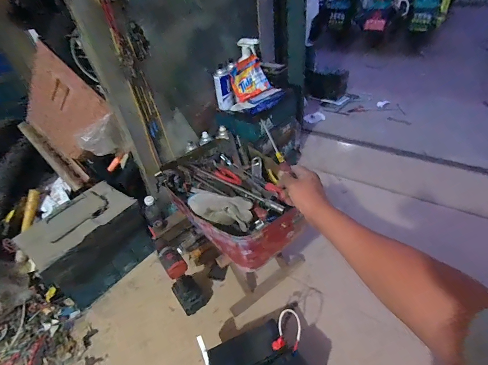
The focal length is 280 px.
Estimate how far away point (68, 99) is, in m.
0.881
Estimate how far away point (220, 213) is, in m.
0.632
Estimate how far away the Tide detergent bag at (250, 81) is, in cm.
108.1
